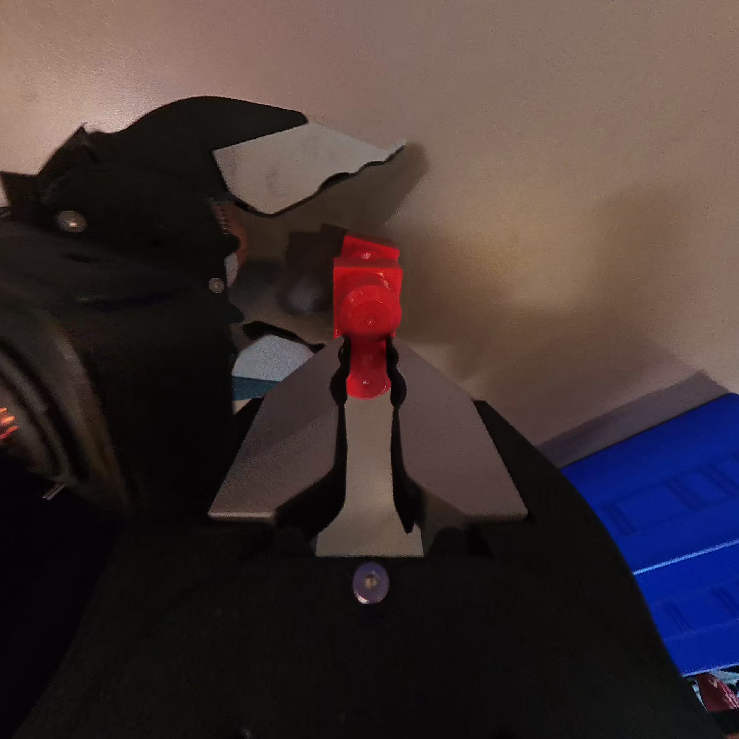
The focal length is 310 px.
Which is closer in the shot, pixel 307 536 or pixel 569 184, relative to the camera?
pixel 307 536

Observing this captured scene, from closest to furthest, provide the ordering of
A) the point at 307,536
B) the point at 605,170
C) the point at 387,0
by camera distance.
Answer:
the point at 307,536 → the point at 387,0 → the point at 605,170

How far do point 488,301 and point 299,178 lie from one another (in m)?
0.151

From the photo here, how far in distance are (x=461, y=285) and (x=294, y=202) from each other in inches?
5.08

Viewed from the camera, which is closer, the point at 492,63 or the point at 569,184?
the point at 492,63

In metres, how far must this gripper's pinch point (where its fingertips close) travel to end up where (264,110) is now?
0.096

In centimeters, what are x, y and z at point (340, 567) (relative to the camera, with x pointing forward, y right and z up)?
(5.2, -0.5, -3.3)

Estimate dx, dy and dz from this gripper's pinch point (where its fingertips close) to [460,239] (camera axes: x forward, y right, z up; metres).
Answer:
(0.049, 0.060, 0.070)

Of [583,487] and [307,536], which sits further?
[583,487]

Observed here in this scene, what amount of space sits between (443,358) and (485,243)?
3.39 inches

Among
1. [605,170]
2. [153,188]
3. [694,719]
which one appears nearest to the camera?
[694,719]

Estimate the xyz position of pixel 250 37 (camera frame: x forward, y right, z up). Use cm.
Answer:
(15.6, -6.0, 16.7)

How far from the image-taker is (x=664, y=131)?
0.570 ft

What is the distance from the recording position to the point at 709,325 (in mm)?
230

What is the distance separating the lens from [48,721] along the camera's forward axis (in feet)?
0.130

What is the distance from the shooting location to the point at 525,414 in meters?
0.271

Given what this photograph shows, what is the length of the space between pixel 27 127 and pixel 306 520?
0.266 meters

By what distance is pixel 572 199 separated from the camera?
0.191 metres

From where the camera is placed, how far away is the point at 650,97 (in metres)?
0.166

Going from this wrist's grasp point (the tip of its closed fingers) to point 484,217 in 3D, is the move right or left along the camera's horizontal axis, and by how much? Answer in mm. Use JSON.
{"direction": "right", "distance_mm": 73}

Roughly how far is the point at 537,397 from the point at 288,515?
0.833 feet

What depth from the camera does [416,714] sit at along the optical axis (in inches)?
1.48

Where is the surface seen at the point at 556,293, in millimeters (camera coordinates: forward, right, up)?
(219, 132, 54)

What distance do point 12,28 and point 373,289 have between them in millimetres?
227

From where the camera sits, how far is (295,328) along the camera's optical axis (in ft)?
0.763

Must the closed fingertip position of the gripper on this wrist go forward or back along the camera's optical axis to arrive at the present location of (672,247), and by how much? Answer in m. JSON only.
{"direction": "forward", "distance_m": 0.051}

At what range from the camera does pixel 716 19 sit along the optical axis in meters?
0.152
